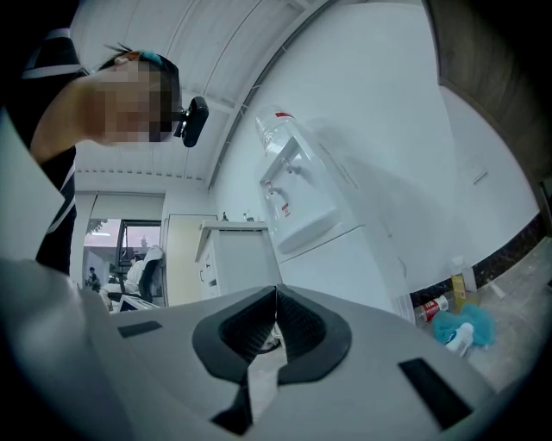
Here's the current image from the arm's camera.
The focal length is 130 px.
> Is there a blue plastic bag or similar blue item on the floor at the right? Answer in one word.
Yes
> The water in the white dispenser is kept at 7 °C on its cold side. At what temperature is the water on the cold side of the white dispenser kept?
The water on the cold side is kept at 7 °C.
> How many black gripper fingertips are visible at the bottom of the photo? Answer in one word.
Two
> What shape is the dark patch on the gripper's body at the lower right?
It is a rectangle, slanted in the view.
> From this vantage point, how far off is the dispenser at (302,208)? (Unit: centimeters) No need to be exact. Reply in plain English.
Approximately 40 centimetres.
